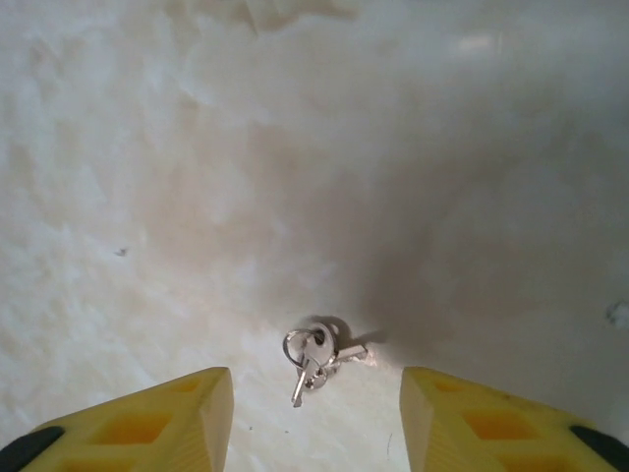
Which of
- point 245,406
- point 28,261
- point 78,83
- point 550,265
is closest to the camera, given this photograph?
point 550,265

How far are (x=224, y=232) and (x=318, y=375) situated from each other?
0.06 meters

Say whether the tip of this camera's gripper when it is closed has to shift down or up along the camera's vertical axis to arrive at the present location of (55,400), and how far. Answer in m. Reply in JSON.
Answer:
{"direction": "down", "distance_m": 0.053}

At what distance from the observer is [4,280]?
0.23m

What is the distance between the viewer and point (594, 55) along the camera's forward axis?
8.5cm

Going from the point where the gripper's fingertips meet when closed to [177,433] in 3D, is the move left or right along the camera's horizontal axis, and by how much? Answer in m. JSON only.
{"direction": "left", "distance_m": 0.023}

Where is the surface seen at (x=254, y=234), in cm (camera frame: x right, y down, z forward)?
(-2.1, -0.2, 13.5)

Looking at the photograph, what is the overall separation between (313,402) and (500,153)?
0.313 feet

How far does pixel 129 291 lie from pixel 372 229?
118mm

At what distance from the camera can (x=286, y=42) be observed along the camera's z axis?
122 mm

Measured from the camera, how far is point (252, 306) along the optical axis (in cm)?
13.8

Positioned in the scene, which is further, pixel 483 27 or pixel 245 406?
pixel 245 406

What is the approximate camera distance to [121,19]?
158 mm

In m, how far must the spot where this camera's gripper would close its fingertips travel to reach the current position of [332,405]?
0.04

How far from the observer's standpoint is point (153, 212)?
0.520 ft

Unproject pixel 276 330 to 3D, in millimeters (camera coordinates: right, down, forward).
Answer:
(-13, 31, 134)

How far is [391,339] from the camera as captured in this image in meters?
0.11

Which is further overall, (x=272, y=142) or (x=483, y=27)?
(x=272, y=142)

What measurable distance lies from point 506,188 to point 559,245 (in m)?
0.02

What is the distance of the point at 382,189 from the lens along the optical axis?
0.11 m

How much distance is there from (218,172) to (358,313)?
7.1 cm

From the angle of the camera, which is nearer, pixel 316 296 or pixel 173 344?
pixel 316 296

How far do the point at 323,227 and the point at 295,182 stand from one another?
18mm

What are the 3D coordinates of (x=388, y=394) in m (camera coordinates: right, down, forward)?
(0.022, 0.046, 0.116)

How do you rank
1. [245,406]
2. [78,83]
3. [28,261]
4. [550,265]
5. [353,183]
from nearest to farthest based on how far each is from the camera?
1. [550,265]
2. [353,183]
3. [245,406]
4. [78,83]
5. [28,261]

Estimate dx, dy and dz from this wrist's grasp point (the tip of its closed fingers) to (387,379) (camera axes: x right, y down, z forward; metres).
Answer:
(0.021, 0.006, 0.022)

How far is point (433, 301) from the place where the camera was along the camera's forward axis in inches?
4.23
